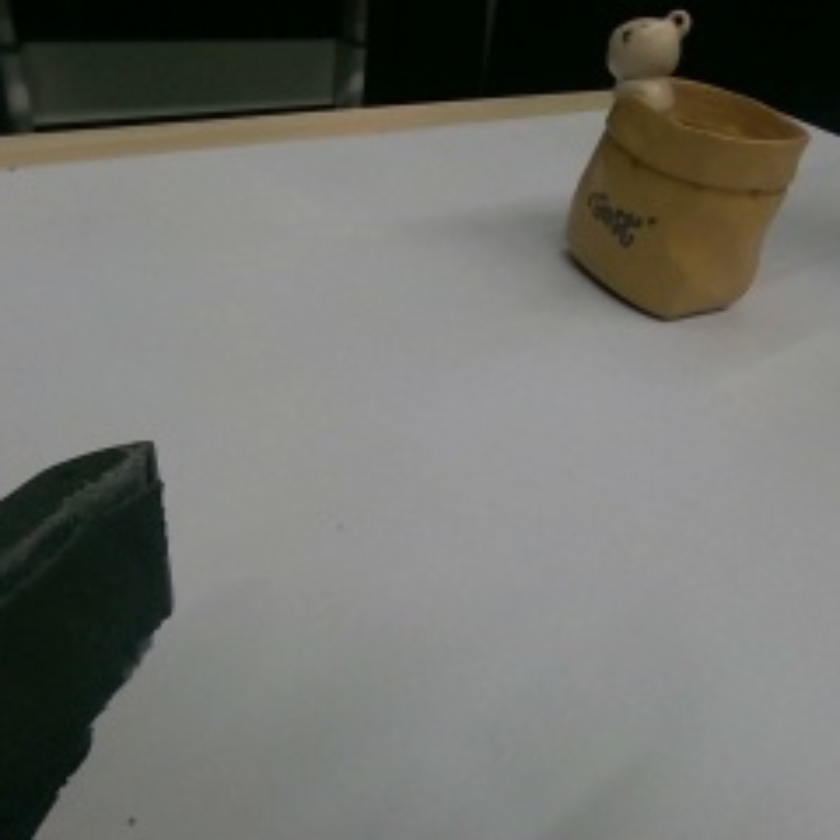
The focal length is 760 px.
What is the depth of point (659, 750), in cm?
16.7
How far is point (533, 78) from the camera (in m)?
1.716
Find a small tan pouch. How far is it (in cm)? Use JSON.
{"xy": [684, 201], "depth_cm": 28.8}
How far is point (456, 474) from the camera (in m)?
0.225
